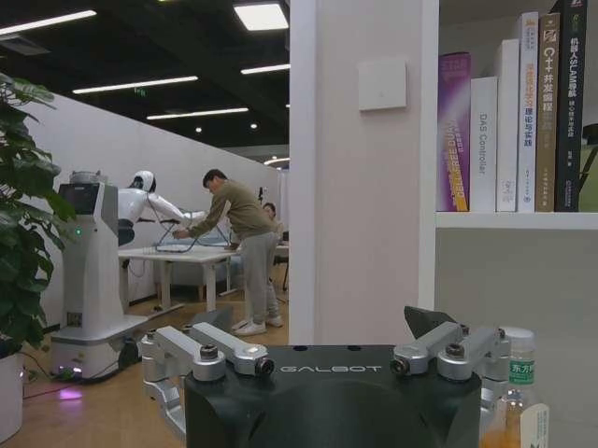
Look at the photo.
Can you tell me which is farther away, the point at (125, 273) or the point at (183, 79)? The point at (183, 79)
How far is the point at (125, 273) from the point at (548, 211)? Around 3498 millimetres
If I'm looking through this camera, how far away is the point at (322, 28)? Around 702 millimetres
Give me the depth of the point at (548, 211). Around 431 millimetres
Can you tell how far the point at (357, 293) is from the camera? Around 699 millimetres
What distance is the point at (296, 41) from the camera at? Around 718 millimetres
